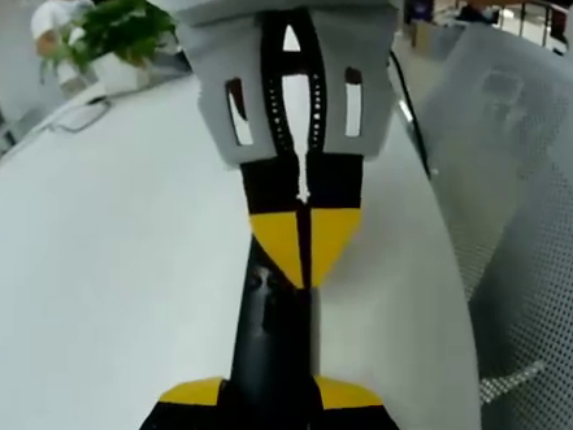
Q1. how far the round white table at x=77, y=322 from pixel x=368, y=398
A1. 7.6 inches or so.

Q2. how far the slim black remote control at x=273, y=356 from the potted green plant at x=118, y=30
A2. 26.3 inches or so.

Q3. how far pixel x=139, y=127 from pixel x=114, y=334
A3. 13.4 inches or so.

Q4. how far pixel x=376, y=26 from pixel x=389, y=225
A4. 5.4 inches or so.

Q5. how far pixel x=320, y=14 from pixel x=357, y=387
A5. 5.3 inches or so.

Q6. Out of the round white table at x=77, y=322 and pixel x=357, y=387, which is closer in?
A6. Pixel x=357, y=387 is nearer the lens.

